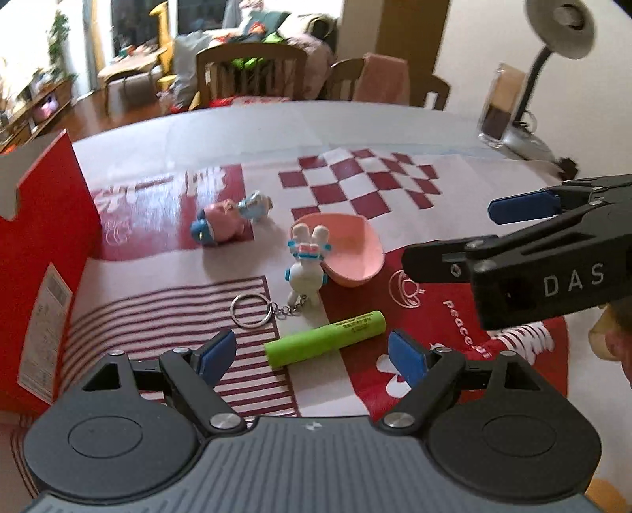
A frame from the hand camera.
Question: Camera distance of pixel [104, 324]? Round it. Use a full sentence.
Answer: Looking through the camera, pixel [104, 324] is about 18 centimetres away.

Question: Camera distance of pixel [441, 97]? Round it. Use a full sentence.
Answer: Looking through the camera, pixel [441, 97] is about 85 centimetres away.

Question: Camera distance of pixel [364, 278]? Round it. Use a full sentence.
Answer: Looking through the camera, pixel [364, 278] is about 20 centimetres away.

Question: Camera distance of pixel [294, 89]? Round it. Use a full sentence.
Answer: Looking through the camera, pixel [294, 89] is about 107 centimetres away.

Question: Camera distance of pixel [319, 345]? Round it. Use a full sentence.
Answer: Looking through the camera, pixel [319, 345] is about 18 centimetres away.

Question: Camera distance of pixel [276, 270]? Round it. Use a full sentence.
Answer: Looking through the camera, pixel [276, 270] is about 23 centimetres away.

